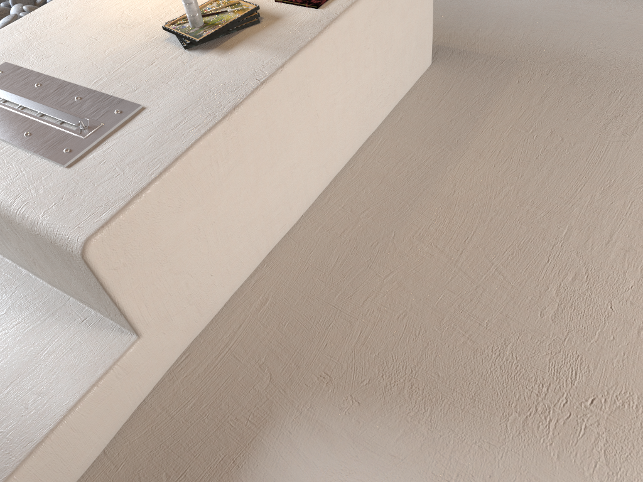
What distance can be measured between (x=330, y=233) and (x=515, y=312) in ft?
2.25

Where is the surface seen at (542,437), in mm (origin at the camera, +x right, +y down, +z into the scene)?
(566, 507, 1425)

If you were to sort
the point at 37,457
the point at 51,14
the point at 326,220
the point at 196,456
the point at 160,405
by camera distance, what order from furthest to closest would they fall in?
the point at 51,14 > the point at 326,220 > the point at 160,405 > the point at 196,456 > the point at 37,457

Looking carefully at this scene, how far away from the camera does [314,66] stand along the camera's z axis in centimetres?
183

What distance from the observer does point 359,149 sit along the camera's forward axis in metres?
2.30

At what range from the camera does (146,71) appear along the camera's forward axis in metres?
1.81

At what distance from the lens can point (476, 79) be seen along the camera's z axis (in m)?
2.52

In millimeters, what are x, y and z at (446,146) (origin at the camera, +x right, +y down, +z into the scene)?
(501, -375, 2236)

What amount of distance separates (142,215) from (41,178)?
0.33 metres

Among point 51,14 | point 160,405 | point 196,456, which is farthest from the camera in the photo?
point 51,14

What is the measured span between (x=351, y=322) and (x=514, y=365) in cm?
49

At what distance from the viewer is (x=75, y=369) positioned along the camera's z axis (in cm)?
152

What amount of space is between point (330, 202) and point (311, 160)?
193mm

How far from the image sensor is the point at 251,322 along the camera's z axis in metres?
1.79

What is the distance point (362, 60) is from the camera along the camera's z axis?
2.07 metres

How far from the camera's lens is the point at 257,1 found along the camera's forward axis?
203 centimetres

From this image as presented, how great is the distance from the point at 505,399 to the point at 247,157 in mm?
1014

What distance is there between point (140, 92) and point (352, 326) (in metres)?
0.98

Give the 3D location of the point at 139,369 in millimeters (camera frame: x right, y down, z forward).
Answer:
(-524, 374, 1600)

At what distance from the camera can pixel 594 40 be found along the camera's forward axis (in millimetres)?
2591

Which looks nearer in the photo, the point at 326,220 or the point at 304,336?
the point at 304,336

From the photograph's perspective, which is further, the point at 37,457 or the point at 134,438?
the point at 134,438

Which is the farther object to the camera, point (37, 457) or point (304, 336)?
point (304, 336)
